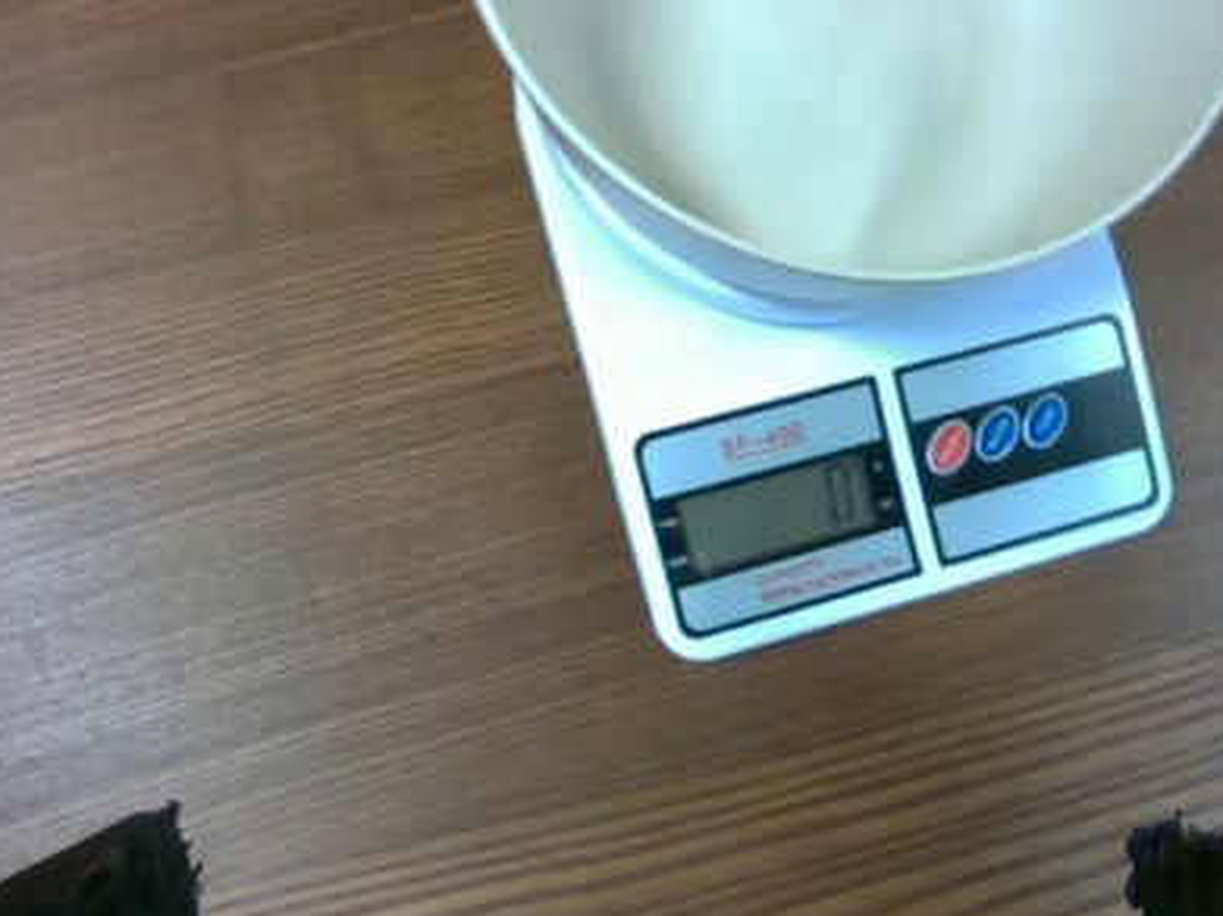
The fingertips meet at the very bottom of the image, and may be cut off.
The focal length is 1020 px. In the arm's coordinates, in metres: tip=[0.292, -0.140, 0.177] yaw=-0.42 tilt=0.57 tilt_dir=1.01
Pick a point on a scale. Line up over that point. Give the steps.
Scale: at (870, 453)
Where the gripper would land: (622, 711)
Error right in the image ~ 0.065 m
Error up in the image ~ 0.071 m
Image right, in the arm's axes = (cos(yaw), sin(yaw)) = (cos(-0.42), sin(-0.42)) = (0.913, -0.408)
Image up, in the arm's axes = (-sin(yaw), cos(yaw)) = (0.408, 0.913)
Move = error right * image right + error up * image up = 0.065 * (0.913, -0.408) + 0.071 * (0.408, 0.913) = (0.088, 0.038) m
Target = tip + move = (0.292, -0.140) + (0.088, 0.038) = (0.380, -0.102) m
Length of the move = sqrt(0.088**2 + 0.038**2) = 0.096 m
Lined up already (within 0.02 m)? 0.096 >= 0.02, so no
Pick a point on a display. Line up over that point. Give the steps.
Display: at (754, 519)
Where the gripper would land: (622, 711)
Error right in the image ~ 0.034 m
Error up in the image ~ 0.052 m
Image right, in the arm's axes = (cos(yaw), sin(yaw)) = (cos(-0.42), sin(-0.42)) = (0.913, -0.408)
Image up, in the arm's axes = (-sin(yaw), cos(yaw)) = (0.408, 0.913)
Move = error right * image right + error up * image up = 0.034 * (0.913, -0.408) + 0.052 * (0.408, 0.913) = (0.052, 0.034) m
Target = tip + move = (0.292, -0.140) + (0.052, 0.034) = (0.344, -0.106) m
Length of the move = sqrt(0.052**2 + 0.034**2) = 0.062 m
Lined up already (within 0.02 m)? 0.062 >= 0.02, so no
